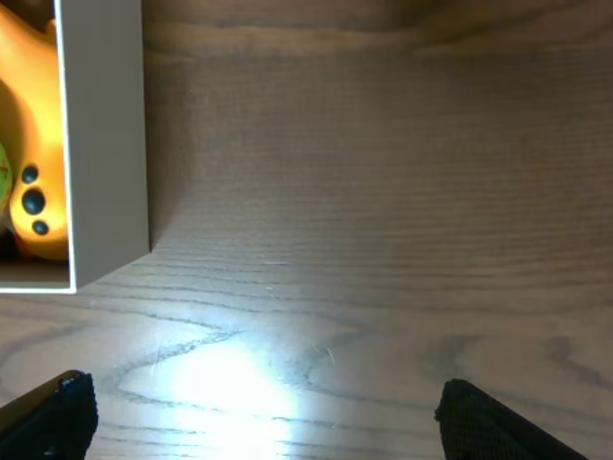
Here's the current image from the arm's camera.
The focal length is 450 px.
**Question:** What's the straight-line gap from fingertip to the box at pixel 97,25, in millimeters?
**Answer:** Around 212 millimeters to the box at pixel 97,25.

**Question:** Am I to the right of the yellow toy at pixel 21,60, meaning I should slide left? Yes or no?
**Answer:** Yes

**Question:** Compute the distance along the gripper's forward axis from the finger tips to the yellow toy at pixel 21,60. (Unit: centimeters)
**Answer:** Still 18.0 centimeters.

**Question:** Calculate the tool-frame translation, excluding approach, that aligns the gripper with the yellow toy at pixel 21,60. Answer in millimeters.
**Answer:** The gripper should go 128 millimeters to the left and 63 millimeters up.

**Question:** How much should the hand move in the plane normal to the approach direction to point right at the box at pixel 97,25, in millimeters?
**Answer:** To line the gripper up with the box at pixel 97,25 in its own frame, it should move 85 millimeters to the left and 79 millimeters up.

